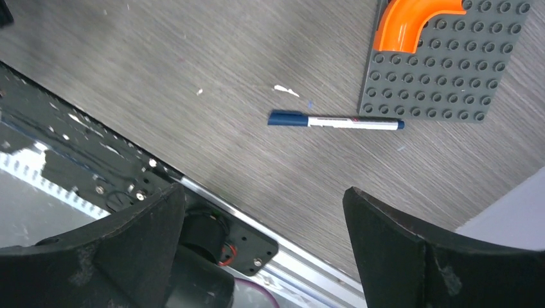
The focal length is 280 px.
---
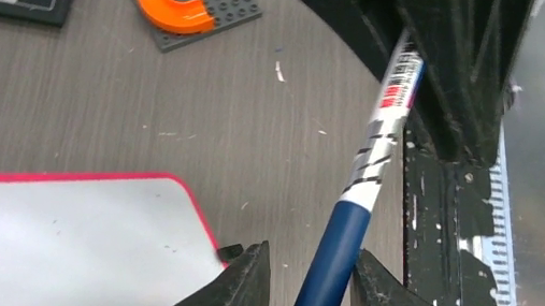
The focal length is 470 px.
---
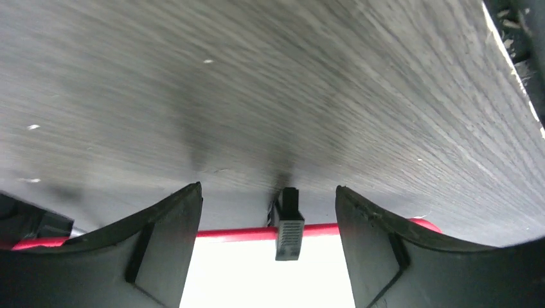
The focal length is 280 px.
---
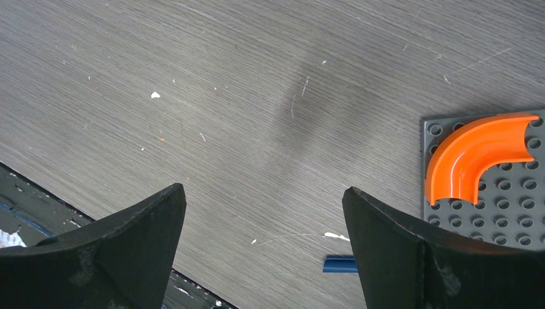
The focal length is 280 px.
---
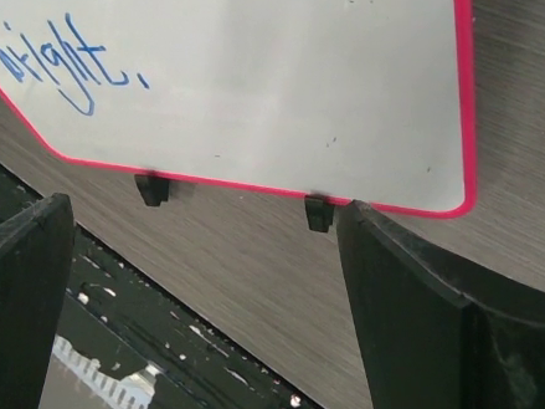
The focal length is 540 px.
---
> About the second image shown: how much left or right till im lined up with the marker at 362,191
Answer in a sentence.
To line the gripper up with the marker at 362,191, it needs to move 16 mm to the right.
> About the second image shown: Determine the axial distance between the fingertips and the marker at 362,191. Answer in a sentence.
Only counting the approach direction, the marker at 362,191 is forward of the fingertip plane by 6 mm.
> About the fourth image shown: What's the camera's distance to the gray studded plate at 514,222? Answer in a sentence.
The camera sees the gray studded plate at 514,222 at a depth of 221 mm.
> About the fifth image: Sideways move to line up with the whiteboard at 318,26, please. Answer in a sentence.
In the left-right direction, the whiteboard at 318,26 is displaced from the claw by 50 mm to the right.
